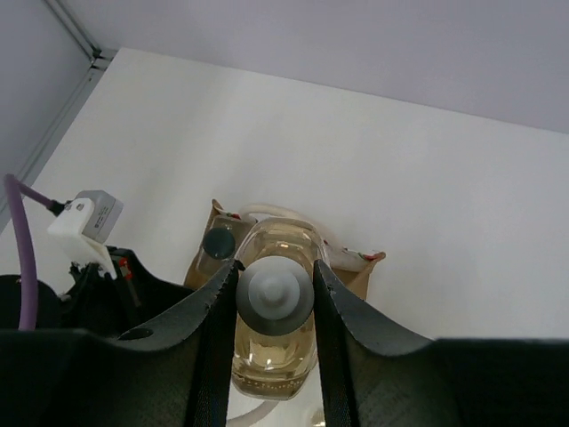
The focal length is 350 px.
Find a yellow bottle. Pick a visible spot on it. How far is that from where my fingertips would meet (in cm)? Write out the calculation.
Where the fingertips would meet: pixel (275, 263), depth ≈ 14.9 cm
Yellow bottle: pixel (258, 362), depth ≈ 15.5 cm
Forward = object depth - fingertip depth = 15.5 - 14.9 = 0.6 cm
Right of the fingertips ≈ -0.8 cm
Down from the fingertips ≈ 4.5 cm
Distance = sqrt(forward^2 + right^2 + down^2) = sqrt(0.6^2 + (-0.8)^2 + 4.5^2) = 4.6 cm
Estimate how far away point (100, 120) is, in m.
0.70
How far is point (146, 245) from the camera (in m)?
0.59
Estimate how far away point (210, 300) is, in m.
0.10
